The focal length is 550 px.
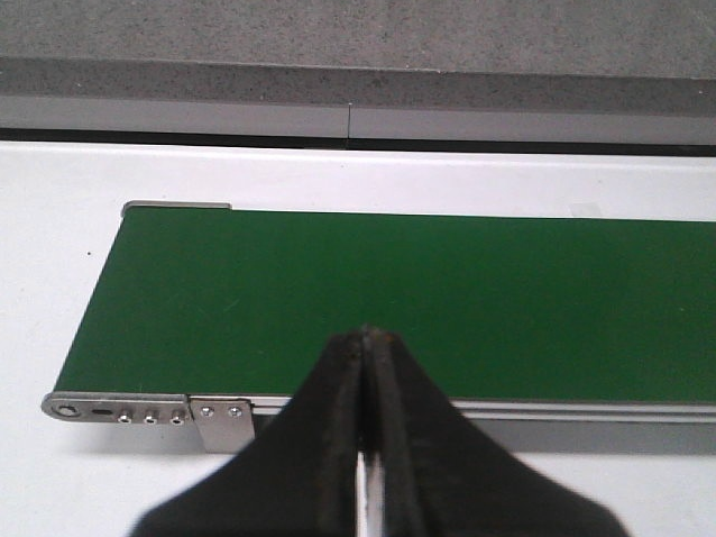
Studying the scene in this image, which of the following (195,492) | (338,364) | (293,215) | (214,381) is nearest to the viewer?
(195,492)

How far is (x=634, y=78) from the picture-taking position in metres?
0.497

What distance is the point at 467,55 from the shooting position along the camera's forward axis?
1.671 feet

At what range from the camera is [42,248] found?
0.463m

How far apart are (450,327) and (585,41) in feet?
1.185

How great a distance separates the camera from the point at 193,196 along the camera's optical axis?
512 mm

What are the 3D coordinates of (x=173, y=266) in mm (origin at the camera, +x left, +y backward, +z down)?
(124, -371, -1)

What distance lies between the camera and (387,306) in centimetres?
35.6

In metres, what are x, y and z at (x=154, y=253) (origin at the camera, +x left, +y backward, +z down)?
(0.140, -0.379, -0.011)

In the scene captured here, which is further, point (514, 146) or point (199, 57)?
point (514, 146)

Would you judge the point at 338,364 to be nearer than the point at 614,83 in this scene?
Yes

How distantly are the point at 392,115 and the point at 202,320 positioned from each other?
0.298m

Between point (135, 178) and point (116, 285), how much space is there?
199 mm

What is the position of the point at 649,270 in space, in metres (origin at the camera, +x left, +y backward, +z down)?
(-0.202, -0.384, 0.001)

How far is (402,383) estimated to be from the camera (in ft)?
0.307

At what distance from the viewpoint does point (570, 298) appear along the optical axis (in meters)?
0.365

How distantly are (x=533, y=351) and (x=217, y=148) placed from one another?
1.229ft

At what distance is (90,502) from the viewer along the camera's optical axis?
1.107ft

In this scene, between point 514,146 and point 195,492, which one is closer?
point 195,492

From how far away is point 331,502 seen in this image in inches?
2.52

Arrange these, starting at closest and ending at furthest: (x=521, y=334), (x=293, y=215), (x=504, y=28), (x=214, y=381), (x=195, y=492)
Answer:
1. (x=195, y=492)
2. (x=214, y=381)
3. (x=521, y=334)
4. (x=293, y=215)
5. (x=504, y=28)

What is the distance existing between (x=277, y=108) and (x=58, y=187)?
21.6 centimetres

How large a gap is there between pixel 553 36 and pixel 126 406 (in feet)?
1.639
